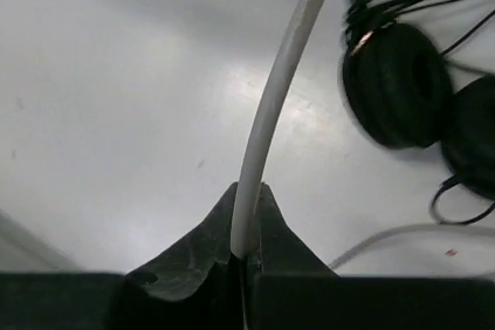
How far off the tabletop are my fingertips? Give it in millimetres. The tips are 153 millimeters up.
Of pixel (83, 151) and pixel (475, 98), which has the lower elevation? It's pixel (83, 151).
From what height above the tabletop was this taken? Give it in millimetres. It's 297 millimeters up.
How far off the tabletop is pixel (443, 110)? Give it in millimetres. Its height is 47 millimeters.
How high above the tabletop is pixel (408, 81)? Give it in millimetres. Its height is 63 millimeters.
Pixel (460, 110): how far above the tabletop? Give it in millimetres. Its height is 45 millimeters.
